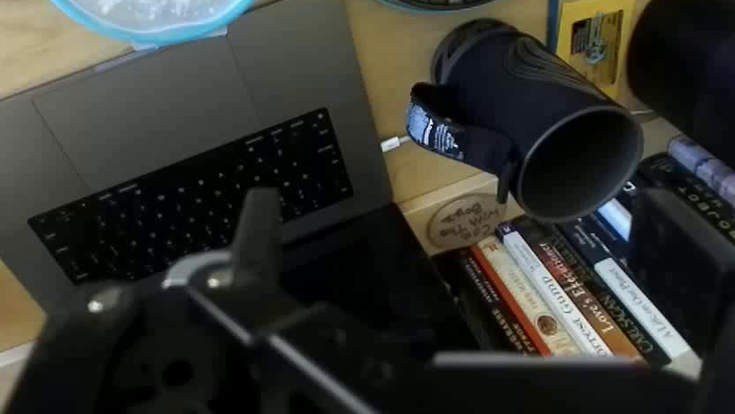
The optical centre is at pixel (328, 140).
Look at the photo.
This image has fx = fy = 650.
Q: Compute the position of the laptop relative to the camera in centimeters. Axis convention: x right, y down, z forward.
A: (-19.6, 2.5, 55.0)
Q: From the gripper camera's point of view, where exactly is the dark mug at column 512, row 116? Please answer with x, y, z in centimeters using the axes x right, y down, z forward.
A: (13.2, -1.7, 47.1)
